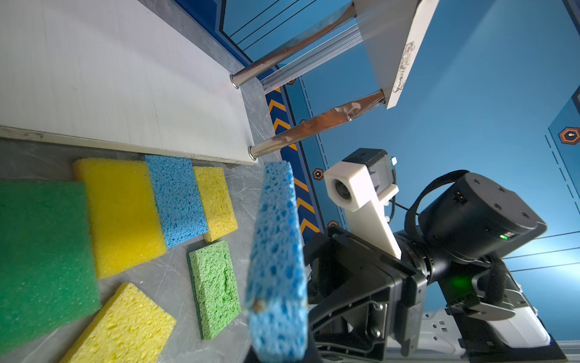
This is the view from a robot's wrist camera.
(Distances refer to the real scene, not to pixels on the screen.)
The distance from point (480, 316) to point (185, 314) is 35 cm.
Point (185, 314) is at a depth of 28 cm.
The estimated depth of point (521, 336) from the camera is 27 cm.
